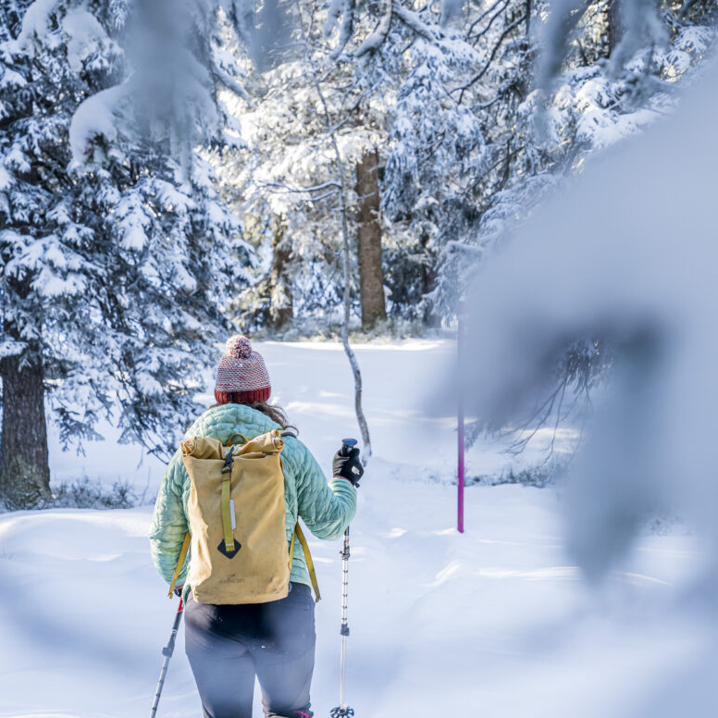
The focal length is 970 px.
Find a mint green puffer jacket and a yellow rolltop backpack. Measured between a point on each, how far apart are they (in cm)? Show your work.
Mint green puffer jacket: at (299, 490), depth ≈ 279.2 cm
Yellow rolltop backpack: at (238, 523), depth ≈ 253.0 cm
Difference in the image plane ≈ 12.7 cm
Depth difference = 279.2 - 253.0 = 26.2 cm
Straight-line distance = sqrt(difference in the image plane^2 + depth difference^2) = sqrt(12.7^2 + 26.2^2) = 29.1 cm
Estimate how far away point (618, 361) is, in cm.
113.2
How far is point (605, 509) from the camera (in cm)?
114.7
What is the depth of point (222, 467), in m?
2.502
